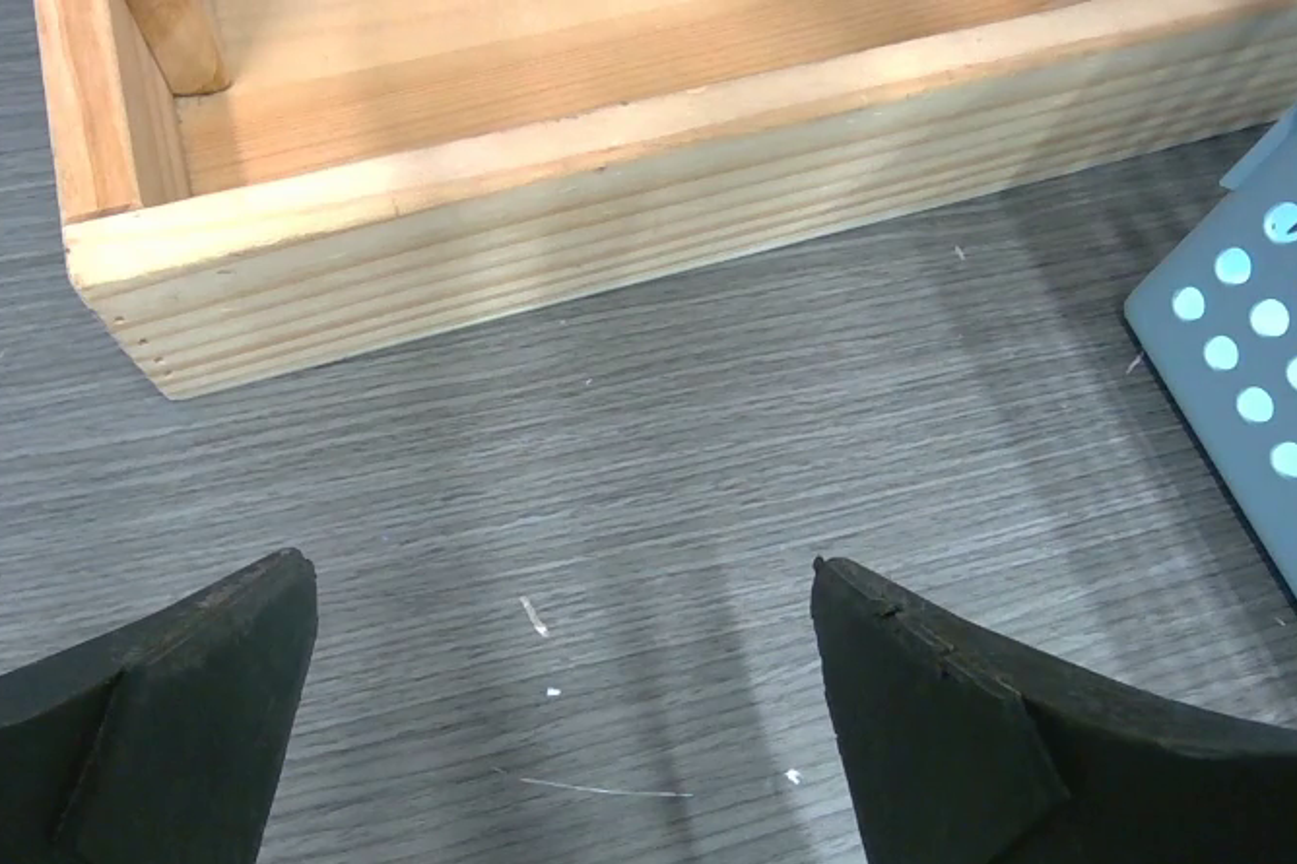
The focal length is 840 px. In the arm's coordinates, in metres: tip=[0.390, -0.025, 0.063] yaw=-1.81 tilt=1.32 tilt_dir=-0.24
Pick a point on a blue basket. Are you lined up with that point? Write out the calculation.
Blue basket: at (1266, 309)
Where the gripper would land if lowered vertically: (561, 640)
Gap right in the picture ≈ 0.158 m
Gap up in the picture ≈ 0.065 m
Picture right, in the arm's axes = (cos(yaw), sin(yaw)) = (cos(-1.81), sin(-1.81)) = (-0.237, -0.972)
Picture up, in the arm's axes = (-sin(yaw), cos(yaw)) = (0.972, -0.237)
Move = gap right * picture right + gap up * picture up = 0.158 * (-0.237, -0.972) + 0.065 * (0.972, -0.237) = (0.026, -0.169) m
Target = tip + move = (0.390, -0.025) + (0.026, -0.169) = (0.416, -0.194) m
Distance to move = sqrt(0.026^2 + (-0.169)^2) = 0.171 m
Lined up (within 0.02 m)? 0.171 >= 0.02, so no
